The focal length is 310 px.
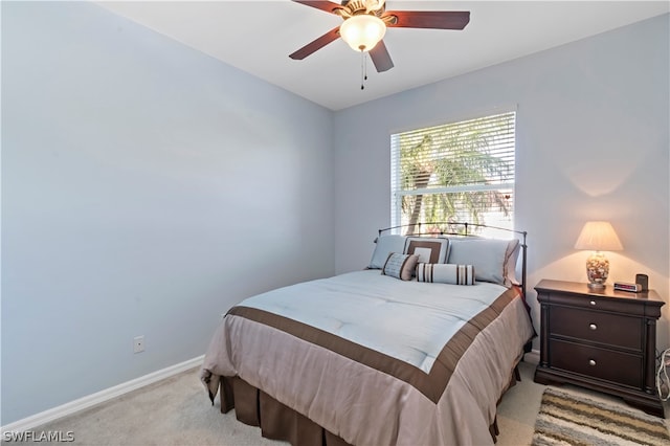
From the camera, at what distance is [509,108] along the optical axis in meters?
2.77

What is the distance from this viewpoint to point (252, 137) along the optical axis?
308cm

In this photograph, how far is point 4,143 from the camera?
1749 mm

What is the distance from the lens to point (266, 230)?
3227 mm

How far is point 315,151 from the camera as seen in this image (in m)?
3.83

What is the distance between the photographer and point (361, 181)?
3.82 meters

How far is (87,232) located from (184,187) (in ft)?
2.41

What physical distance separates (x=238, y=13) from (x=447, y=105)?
2081 mm

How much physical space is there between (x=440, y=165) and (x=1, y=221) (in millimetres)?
3396

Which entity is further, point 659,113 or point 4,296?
point 659,113

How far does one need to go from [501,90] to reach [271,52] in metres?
2.09

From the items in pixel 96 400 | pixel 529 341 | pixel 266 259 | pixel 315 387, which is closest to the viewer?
pixel 315 387

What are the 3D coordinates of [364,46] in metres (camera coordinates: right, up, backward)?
(0.16, 0.96, -1.68)

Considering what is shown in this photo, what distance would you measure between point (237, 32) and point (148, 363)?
8.55 feet

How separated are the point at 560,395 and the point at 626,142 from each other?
6.16 ft

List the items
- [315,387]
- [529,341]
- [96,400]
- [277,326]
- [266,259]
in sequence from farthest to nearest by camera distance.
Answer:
[266,259] > [529,341] > [96,400] > [277,326] > [315,387]

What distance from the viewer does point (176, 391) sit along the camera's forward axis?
2.21 metres

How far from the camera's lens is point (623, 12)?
213 cm

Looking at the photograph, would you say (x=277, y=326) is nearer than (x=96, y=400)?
Yes

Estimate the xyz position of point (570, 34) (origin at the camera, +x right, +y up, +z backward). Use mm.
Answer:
(1803, 1449, -2371)

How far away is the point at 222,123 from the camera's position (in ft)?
9.26

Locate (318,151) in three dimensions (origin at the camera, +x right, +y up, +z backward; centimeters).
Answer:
(-20, 90, -388)

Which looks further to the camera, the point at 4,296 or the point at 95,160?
the point at 95,160
